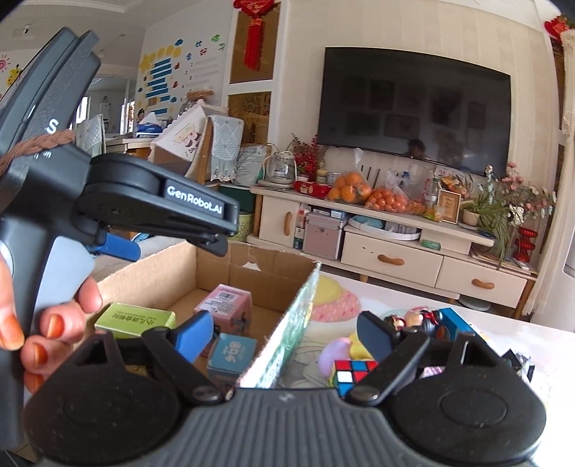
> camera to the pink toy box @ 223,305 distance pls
About 0.277 metres.
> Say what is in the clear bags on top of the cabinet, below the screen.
Round orange fruit
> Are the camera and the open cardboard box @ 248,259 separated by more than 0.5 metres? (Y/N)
N.
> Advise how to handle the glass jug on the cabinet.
Grip gently; it could break.
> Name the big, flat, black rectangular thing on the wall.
It is a television screen.
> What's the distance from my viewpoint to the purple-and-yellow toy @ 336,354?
About 0.268 metres.
